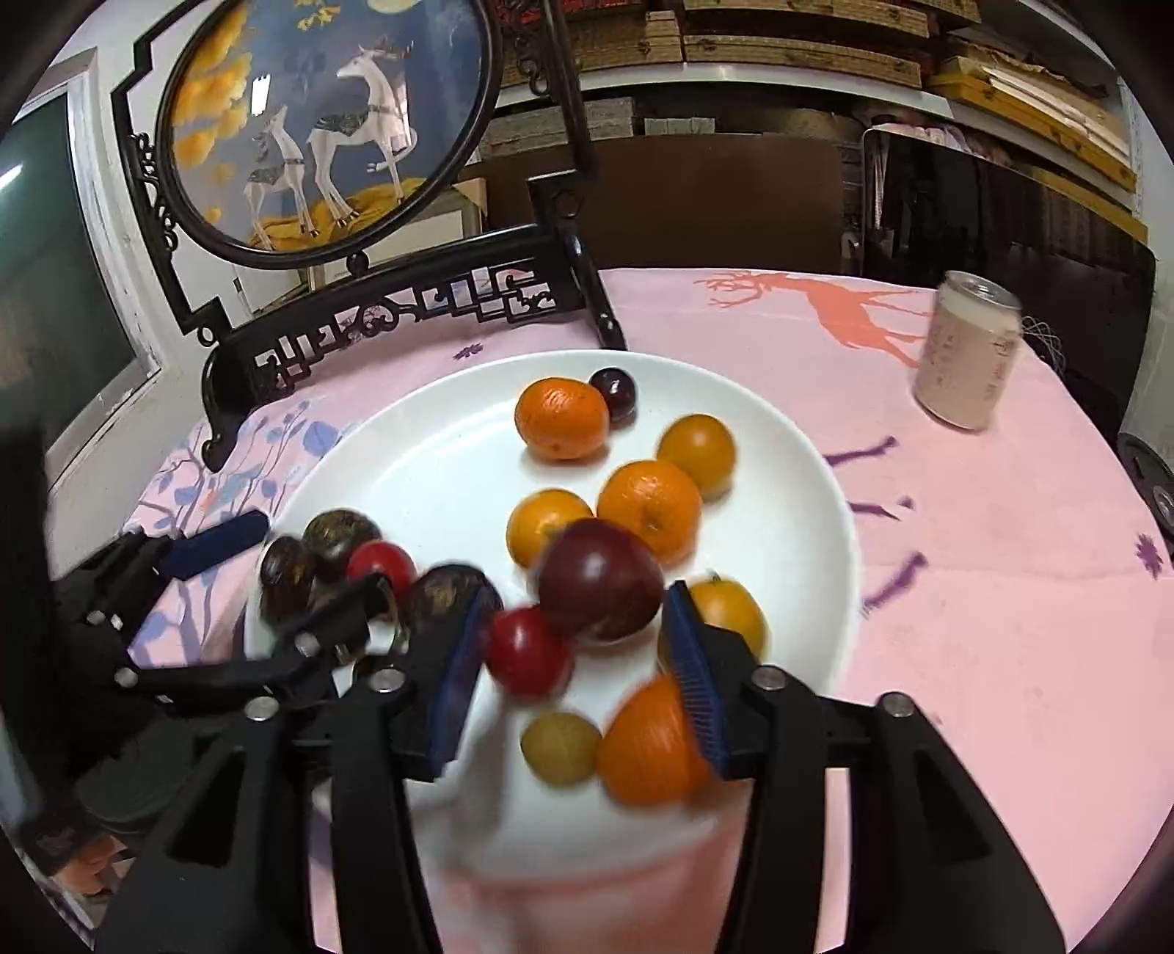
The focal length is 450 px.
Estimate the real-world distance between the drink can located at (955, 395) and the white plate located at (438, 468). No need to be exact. 32 centimeters
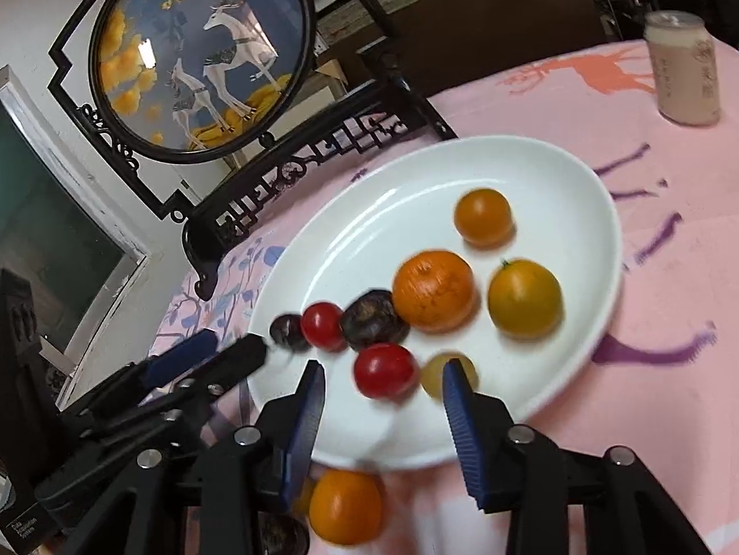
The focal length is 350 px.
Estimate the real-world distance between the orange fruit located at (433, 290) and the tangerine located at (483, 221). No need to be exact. 6 centimeters
